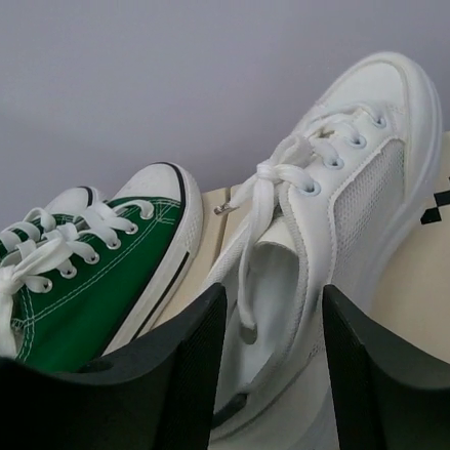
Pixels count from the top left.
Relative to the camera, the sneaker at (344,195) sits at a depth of 17.0 centimetres.
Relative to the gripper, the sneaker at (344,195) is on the right.
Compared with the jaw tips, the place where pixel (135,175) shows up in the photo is higher.
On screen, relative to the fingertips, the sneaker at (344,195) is higher.
